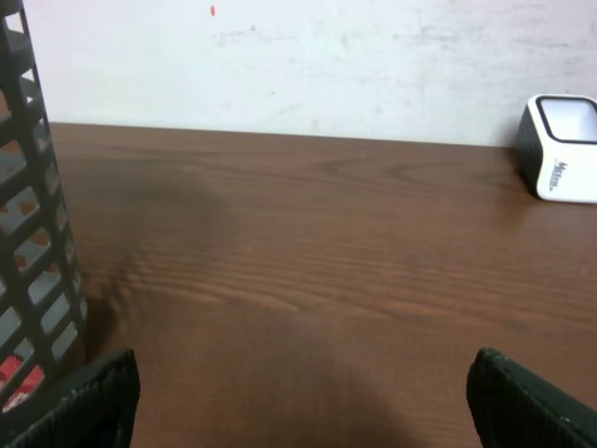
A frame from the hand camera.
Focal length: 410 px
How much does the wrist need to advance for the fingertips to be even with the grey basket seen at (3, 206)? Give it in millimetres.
about 106 millimetres

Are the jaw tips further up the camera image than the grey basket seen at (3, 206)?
no

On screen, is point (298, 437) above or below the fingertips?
below

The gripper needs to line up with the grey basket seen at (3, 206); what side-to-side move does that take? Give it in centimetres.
left: 14.1 centimetres

